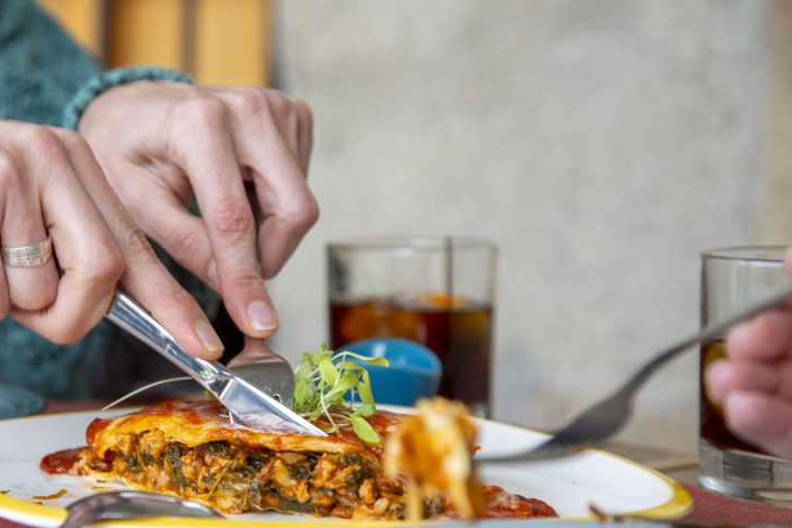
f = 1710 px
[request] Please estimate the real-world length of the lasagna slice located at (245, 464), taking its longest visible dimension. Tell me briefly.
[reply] Best guess, 189 millimeters.
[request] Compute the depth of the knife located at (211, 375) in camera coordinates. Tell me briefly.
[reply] Approximately 659 millimeters.
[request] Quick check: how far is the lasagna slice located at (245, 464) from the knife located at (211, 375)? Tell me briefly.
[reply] ~40 millimeters
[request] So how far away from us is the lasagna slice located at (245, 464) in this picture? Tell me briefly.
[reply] Around 640 millimeters.
